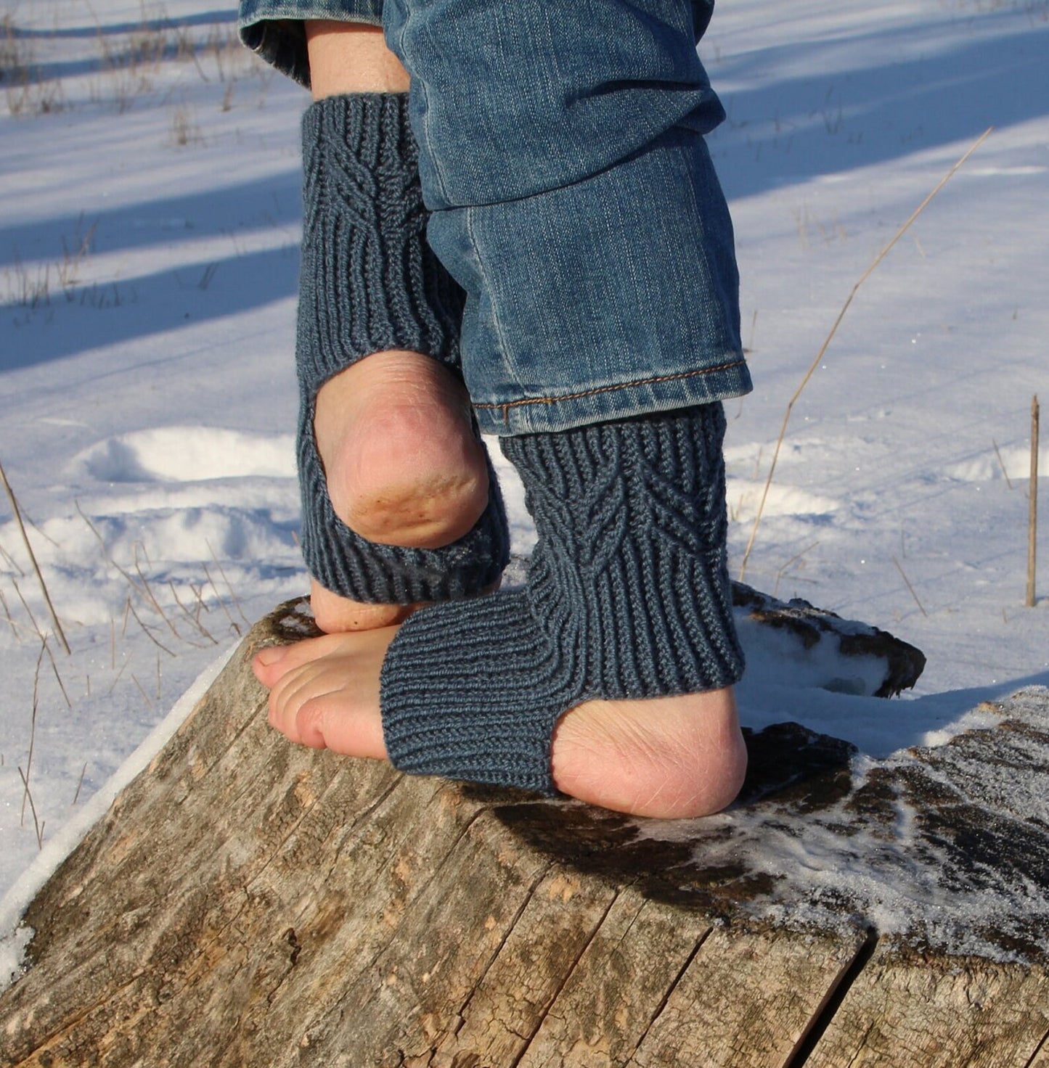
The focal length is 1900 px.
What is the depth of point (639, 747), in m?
0.776
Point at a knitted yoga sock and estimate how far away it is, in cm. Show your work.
Position in the image: (364, 319)
Opposite edges: (351, 97), (403, 601)
Apparent span = sqrt((403 - 351)^2 + (601 - 97)^2) = 507 px
Real span: about 22.9 cm
Depth = focal length * real span / apparent span = 1900 * 22.9 / 507 = 85.8 cm
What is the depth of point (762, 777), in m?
0.815
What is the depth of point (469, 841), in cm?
75.9
